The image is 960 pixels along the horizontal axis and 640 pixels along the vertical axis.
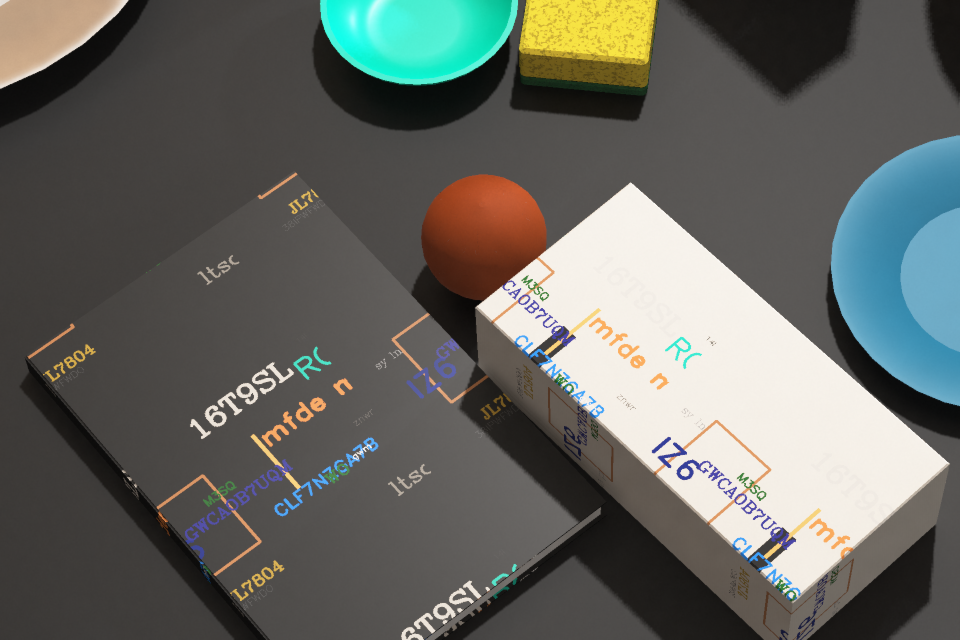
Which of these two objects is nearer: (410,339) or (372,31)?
(410,339)

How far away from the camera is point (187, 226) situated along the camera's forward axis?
1416 millimetres

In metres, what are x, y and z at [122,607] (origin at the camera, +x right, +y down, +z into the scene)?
(-0.155, 0.125, 1.320)

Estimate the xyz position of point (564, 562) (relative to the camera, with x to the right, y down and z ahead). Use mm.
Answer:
(37, 105, 1324)

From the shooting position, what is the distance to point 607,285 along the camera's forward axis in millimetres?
1326

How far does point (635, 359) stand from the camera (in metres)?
1.307

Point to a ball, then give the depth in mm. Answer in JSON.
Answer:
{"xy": [481, 234], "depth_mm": 1346}

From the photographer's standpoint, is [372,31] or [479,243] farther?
[372,31]

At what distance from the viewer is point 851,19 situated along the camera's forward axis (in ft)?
4.801

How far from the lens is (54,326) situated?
4.564ft

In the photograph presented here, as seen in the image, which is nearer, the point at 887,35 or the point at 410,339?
the point at 410,339

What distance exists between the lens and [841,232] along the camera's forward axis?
138.7cm

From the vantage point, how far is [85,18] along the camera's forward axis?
145.5 centimetres

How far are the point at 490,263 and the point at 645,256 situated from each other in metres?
0.070

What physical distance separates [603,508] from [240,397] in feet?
0.553

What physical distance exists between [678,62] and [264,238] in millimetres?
220

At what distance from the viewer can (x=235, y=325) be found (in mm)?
1372

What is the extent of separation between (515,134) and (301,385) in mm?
171
